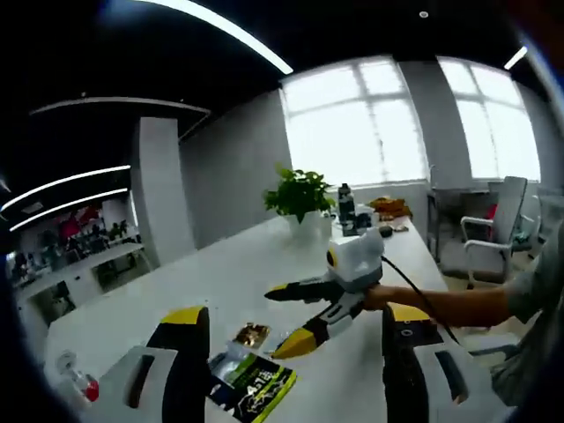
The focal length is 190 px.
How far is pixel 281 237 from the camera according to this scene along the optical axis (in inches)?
40.50

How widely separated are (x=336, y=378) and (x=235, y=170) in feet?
9.688

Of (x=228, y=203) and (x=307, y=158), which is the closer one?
(x=307, y=158)

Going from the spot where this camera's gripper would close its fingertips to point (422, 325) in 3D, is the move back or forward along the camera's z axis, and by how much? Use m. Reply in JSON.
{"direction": "back", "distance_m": 0.057}

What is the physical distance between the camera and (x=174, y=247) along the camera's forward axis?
2319mm

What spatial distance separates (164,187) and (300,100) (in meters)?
2.263

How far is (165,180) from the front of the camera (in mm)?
2217

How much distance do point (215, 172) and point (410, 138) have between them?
2.999 m

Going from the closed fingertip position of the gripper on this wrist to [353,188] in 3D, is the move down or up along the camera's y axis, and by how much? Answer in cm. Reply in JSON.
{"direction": "up", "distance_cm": 47.3}

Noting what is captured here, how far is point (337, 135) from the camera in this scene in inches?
82.09

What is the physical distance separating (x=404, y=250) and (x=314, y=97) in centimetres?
232.0

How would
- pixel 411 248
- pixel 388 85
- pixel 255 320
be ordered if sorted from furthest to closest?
1. pixel 388 85
2. pixel 411 248
3. pixel 255 320

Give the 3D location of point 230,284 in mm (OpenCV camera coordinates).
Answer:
(-197, 198, 563)

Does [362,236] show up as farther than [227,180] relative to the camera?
No

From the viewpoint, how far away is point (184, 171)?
3355 millimetres

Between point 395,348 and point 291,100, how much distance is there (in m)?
2.779

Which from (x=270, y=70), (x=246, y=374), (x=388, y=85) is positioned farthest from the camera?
(x=270, y=70)

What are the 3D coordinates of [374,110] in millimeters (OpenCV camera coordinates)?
(1013, -1362, 1803)

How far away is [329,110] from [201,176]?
2505mm

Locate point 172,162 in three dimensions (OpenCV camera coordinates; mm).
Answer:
(-1792, -911, 2300)

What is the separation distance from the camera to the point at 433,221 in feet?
5.564

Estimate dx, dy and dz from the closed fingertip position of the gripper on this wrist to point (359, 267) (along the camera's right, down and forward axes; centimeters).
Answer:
(9.0, 0.7, 10.1)

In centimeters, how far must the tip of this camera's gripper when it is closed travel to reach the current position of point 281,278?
44.5

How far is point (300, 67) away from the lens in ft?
6.431

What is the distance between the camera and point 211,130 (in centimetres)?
284.9

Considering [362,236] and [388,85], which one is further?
[388,85]

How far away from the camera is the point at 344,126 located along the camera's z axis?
2023 mm
